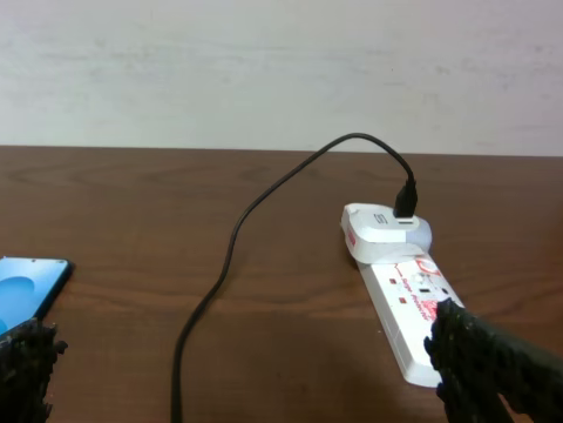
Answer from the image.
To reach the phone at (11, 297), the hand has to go left.
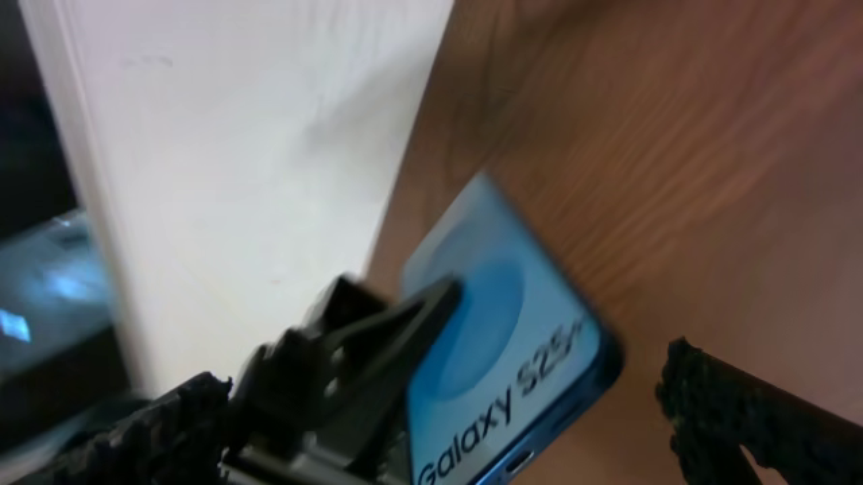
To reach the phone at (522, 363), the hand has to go right.
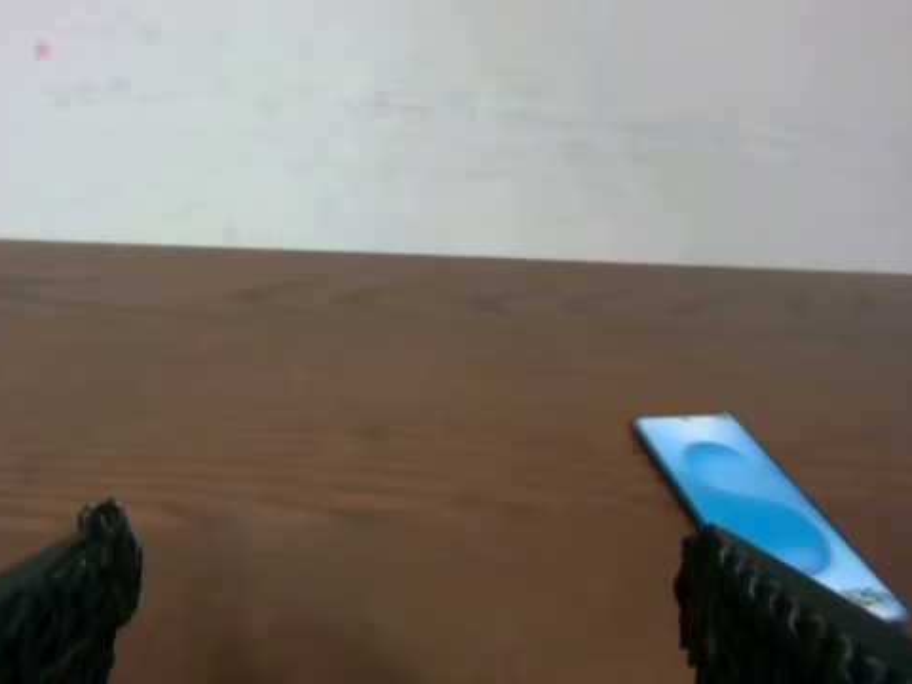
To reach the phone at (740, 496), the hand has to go right.
